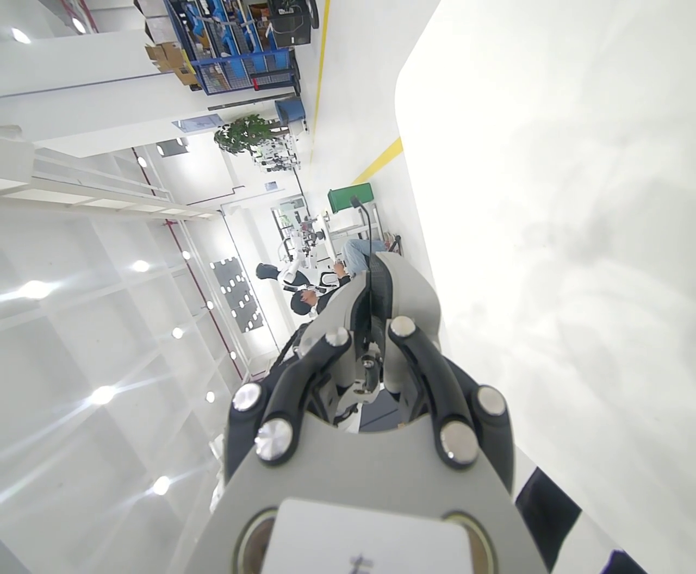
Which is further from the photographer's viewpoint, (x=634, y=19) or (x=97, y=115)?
(x=97, y=115)

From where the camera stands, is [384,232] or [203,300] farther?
[203,300]

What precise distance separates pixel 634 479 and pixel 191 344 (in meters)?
7.837

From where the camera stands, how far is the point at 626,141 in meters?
0.155

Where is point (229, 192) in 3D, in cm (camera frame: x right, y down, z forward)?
(-387.0, -211.8, 670.2)

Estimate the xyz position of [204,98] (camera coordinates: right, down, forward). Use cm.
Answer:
(-283.6, -293.9, 418.4)

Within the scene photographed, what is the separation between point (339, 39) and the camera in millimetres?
2231

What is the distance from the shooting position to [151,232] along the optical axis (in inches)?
238.95

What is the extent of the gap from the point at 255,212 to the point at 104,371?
4548 mm

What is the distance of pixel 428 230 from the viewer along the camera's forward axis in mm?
427

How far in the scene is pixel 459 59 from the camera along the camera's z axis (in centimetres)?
25.3

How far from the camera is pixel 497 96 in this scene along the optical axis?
228mm

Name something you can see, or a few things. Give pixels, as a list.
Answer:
- zip tie (370, 239)

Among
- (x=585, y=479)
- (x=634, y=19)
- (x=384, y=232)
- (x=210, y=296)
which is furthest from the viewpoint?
(x=210, y=296)

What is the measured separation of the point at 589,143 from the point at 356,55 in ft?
8.203

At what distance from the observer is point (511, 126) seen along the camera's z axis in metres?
0.224

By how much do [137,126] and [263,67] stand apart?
2346 millimetres

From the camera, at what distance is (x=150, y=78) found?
3.936m
